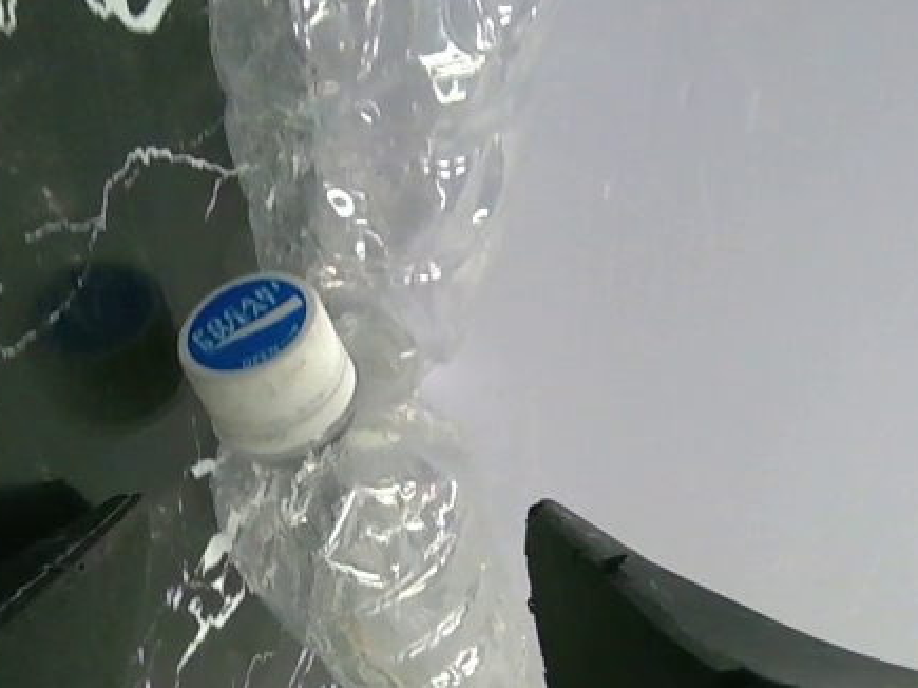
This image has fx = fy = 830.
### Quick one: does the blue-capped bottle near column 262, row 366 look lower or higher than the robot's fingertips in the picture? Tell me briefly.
In the picture, the blue-capped bottle near column 262, row 366 appears higher than the robot's fingertips.

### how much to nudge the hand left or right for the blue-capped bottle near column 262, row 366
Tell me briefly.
Approximately 1.3 centimetres left.

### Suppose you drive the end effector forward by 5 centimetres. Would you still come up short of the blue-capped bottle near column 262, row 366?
No

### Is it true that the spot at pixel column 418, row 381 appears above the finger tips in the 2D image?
Yes.

